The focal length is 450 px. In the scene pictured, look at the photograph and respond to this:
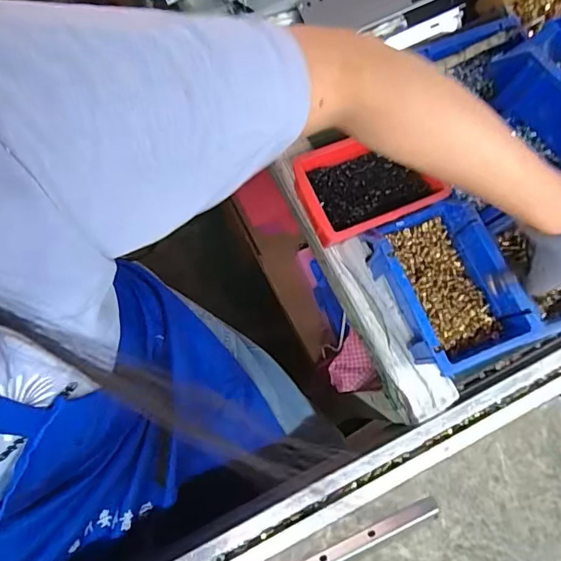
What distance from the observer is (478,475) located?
18.96 inches

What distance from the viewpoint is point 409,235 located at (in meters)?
0.48

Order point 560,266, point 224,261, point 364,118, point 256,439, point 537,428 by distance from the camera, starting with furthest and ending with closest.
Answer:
point 224,261 > point 256,439 > point 537,428 > point 560,266 > point 364,118

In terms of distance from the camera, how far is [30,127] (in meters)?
0.16

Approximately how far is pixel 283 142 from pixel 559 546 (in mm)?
484

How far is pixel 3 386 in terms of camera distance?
0.22 metres

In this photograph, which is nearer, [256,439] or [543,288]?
[543,288]

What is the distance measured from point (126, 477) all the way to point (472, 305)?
45.0cm

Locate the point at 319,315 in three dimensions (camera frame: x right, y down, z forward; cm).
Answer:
(7.3, 6.6, 86.7)

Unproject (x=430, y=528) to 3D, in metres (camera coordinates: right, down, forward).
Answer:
(0.149, 0.246, 0.466)

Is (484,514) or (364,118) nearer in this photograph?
(364,118)

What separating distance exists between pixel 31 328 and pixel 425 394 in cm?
38.4

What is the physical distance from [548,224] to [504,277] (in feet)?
0.27

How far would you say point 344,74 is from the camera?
0.936 feet

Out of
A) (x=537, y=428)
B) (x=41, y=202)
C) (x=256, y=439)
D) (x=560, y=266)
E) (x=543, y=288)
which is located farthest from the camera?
(x=256, y=439)

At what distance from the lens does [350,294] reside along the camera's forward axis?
501mm

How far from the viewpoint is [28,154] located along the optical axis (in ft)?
0.55

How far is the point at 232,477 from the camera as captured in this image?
634 mm

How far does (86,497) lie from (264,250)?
1.643ft

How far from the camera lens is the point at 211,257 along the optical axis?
1115mm

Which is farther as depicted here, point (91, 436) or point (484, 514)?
point (91, 436)

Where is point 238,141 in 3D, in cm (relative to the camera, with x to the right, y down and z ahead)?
(-2.4, -8.0, 25.4)

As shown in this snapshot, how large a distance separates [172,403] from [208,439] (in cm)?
6.6
